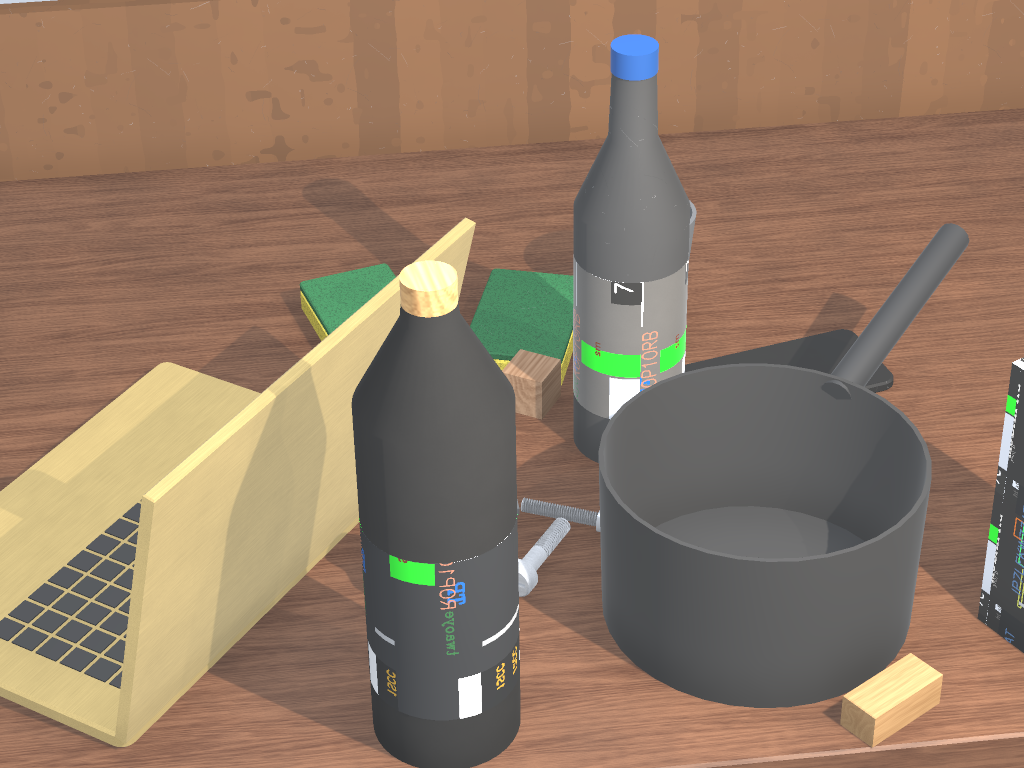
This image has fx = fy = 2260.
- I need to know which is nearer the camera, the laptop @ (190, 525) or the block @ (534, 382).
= laptop
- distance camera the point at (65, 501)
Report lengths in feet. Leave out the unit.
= 4.9
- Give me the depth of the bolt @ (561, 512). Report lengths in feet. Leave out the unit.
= 4.9
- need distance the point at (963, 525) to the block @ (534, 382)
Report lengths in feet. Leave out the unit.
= 1.0
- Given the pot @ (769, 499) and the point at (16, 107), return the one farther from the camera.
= point at (16, 107)
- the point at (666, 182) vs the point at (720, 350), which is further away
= point at (720, 350)
